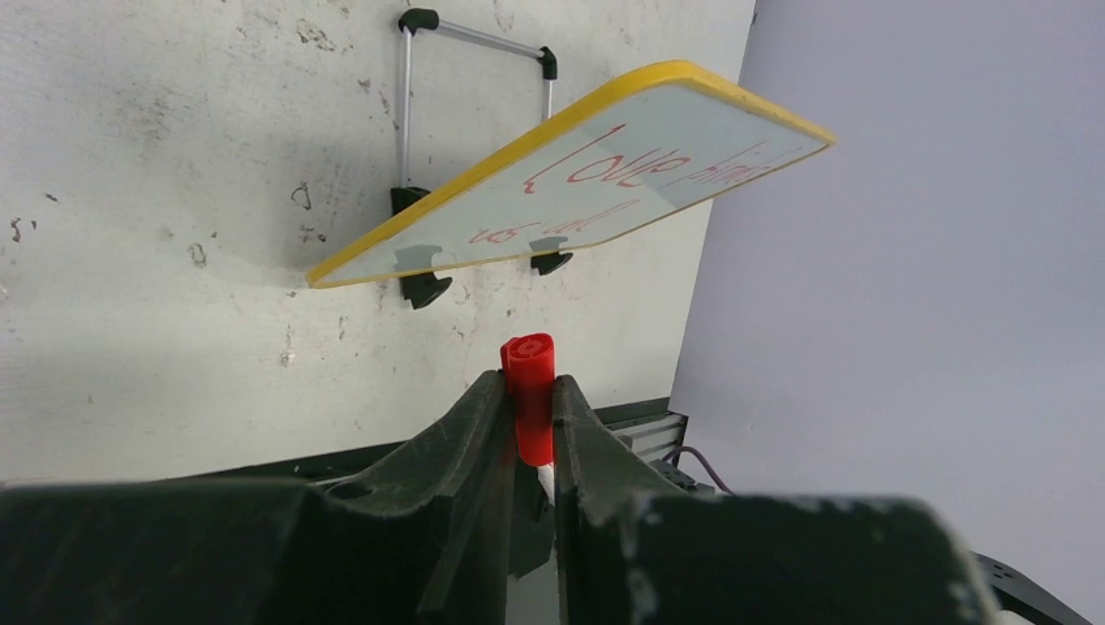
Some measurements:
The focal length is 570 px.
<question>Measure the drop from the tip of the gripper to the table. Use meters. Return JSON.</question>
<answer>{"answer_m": 0.194}</answer>
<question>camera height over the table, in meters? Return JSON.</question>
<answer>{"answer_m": 0.274}</answer>
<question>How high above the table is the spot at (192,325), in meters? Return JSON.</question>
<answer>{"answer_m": 0.000}</answer>
